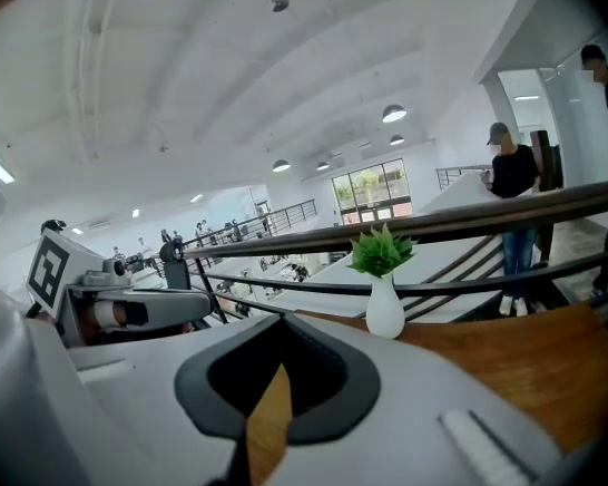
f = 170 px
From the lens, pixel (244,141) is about 15 feet away.
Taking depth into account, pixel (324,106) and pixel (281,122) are 4 feet apart.
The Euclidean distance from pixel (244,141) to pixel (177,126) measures 7 feet.
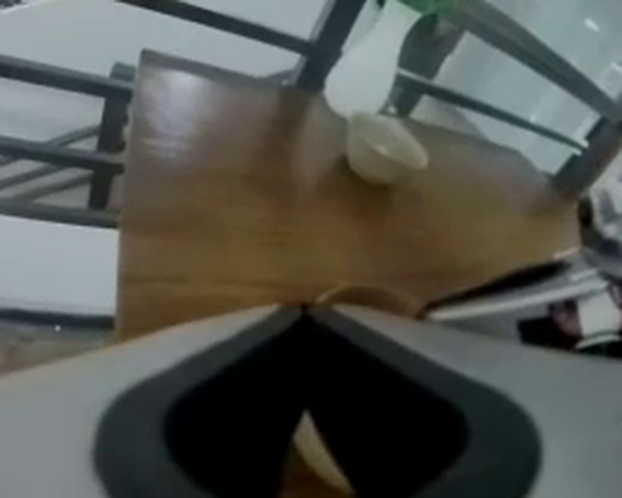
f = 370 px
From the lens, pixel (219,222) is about 1 foot away.
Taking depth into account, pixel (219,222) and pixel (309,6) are 7 feet apart.
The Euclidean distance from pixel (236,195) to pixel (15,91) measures 8 feet.
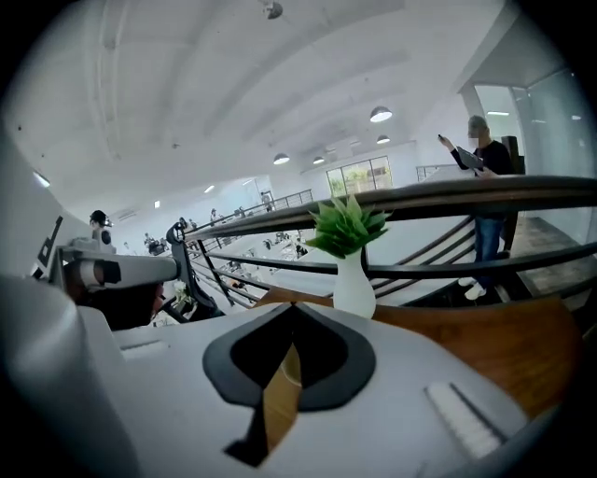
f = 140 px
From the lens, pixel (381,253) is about 6 feet away.
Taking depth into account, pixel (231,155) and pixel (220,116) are 5 feet apart.
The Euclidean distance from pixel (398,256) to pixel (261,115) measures 16 feet.
